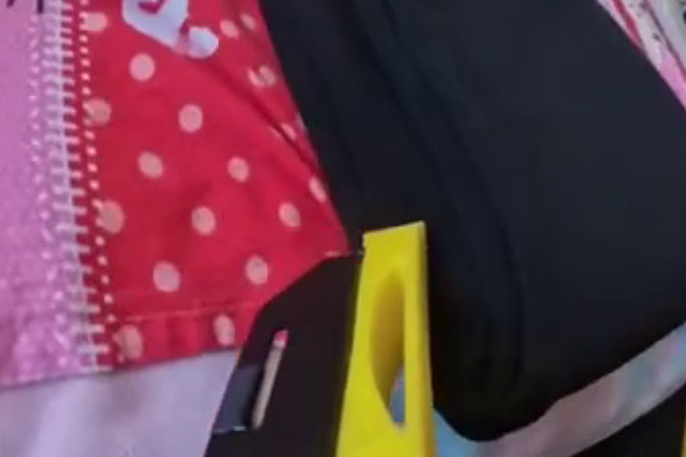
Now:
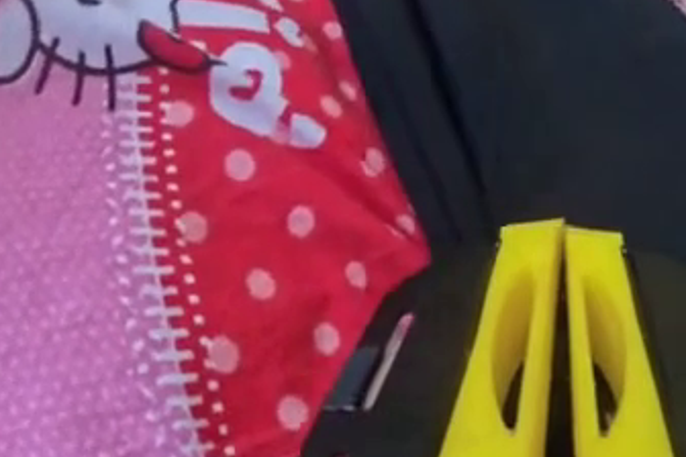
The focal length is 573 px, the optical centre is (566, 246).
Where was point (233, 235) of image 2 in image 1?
[131, 122]
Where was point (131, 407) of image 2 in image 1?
[30, 244]
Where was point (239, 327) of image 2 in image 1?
[128, 196]
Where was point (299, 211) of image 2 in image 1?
[190, 109]
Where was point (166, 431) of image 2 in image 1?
[57, 270]
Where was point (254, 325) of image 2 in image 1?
[140, 197]
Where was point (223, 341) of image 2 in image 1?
[113, 206]
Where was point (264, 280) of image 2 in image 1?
[154, 162]
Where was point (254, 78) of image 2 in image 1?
out of view
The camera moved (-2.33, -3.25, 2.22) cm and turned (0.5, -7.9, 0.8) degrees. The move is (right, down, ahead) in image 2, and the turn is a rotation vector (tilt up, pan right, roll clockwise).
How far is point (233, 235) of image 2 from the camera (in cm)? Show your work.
Match in image 1: (131, 122)
Lens distortion: too large to triangulate
Depth by eye ≈ 13.9 cm
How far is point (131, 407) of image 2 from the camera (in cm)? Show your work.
Match in image 1: (30, 244)
Lens distortion: too large to triangulate
Depth by eye ≈ 10.3 cm
